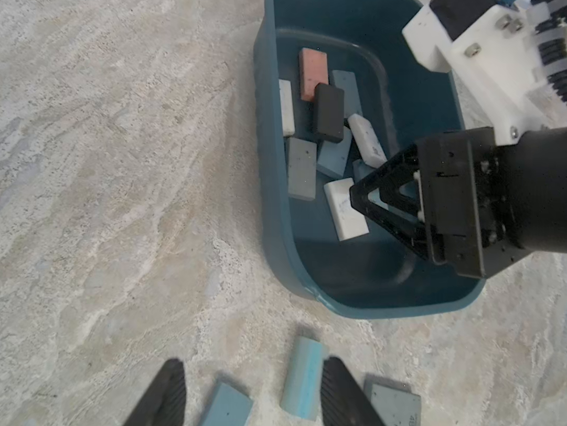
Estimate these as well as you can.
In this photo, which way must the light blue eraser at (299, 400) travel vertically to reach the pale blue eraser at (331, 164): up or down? up
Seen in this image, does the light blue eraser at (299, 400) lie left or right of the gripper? right
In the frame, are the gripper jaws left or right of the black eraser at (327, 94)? left
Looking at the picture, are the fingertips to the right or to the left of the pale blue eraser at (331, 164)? left
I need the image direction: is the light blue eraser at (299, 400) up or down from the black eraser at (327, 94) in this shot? down
